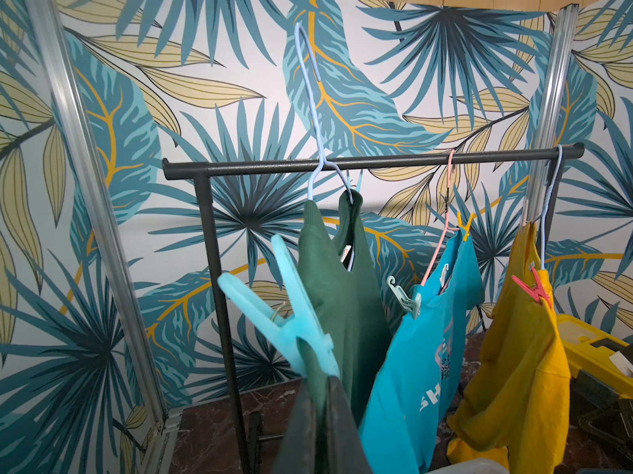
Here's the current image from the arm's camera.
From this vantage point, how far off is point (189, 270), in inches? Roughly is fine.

Around 27in

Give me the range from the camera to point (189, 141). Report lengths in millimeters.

Around 599mm

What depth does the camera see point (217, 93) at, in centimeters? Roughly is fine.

Around 59cm

